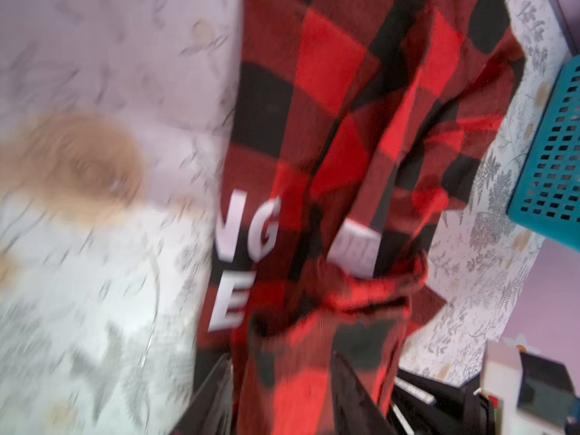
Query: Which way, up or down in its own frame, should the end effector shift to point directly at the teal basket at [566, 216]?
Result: Move down.
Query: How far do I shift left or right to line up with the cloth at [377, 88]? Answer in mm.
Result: It comes to 56 mm right.
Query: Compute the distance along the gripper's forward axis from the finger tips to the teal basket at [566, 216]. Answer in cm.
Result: 19.4 cm more.
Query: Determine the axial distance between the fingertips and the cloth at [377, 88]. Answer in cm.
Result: 10.0 cm in the pointing direction.
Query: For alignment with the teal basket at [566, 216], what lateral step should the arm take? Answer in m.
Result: Probably 0.333 m right.
